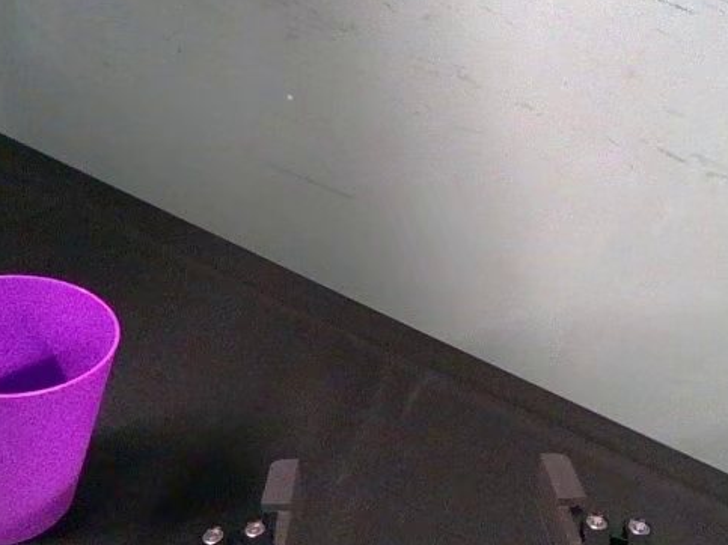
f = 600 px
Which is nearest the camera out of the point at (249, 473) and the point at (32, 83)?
The point at (249, 473)
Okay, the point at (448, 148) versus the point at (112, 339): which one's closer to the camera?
The point at (112, 339)
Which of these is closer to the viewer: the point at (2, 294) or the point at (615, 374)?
The point at (2, 294)
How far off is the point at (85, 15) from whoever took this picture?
Approximately 77.2 cm
